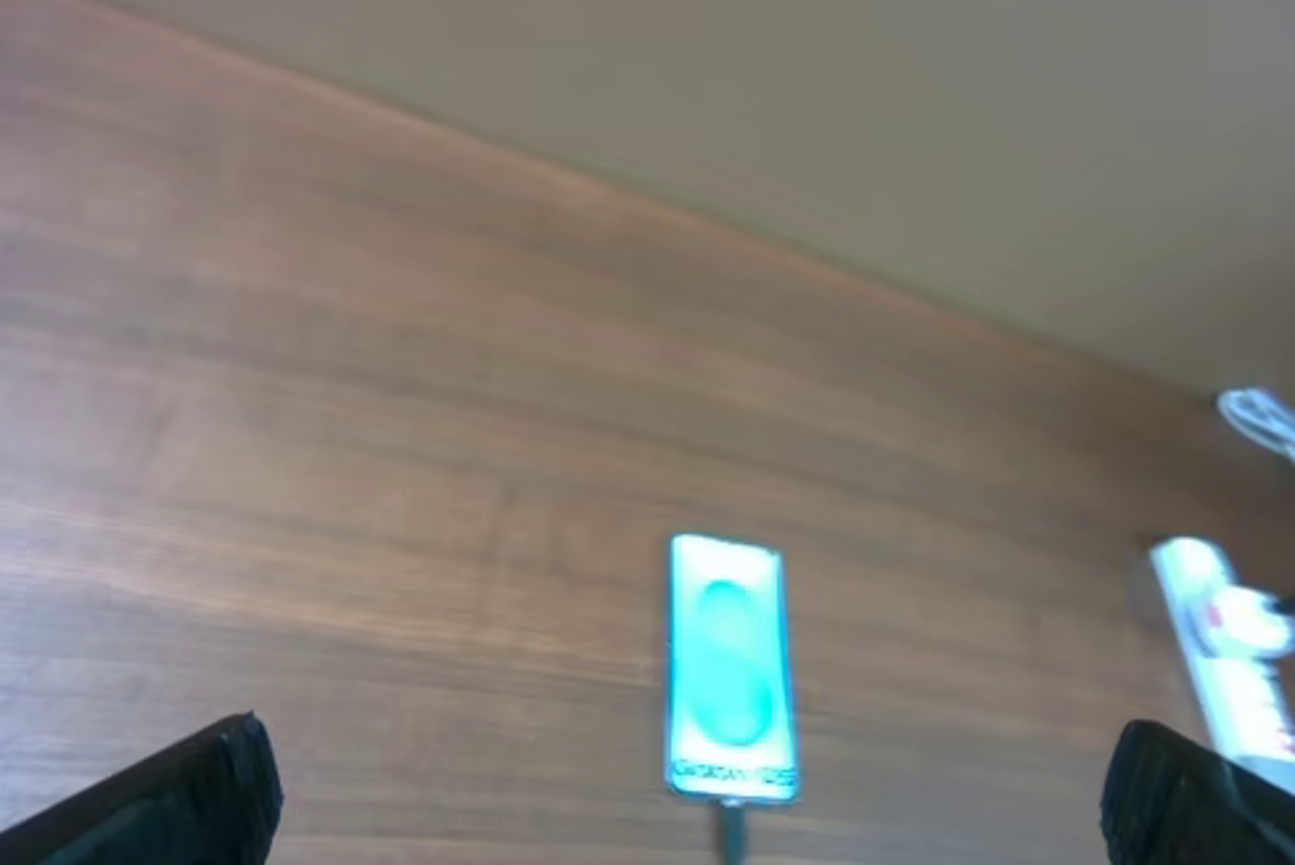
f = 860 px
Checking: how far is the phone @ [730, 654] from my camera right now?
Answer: 0.468 m
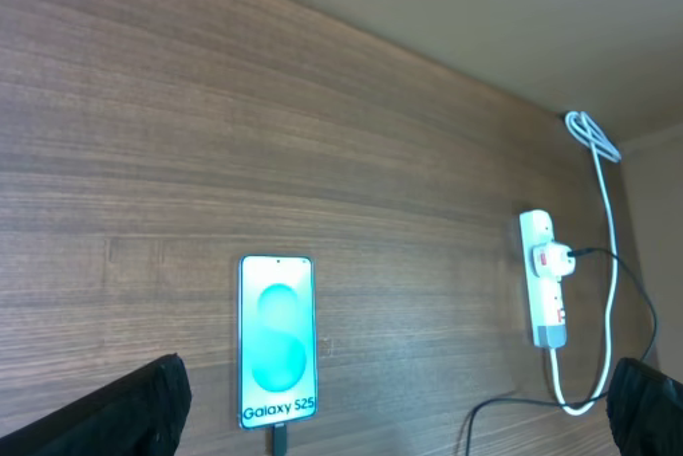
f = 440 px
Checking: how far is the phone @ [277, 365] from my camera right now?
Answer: 0.380 m
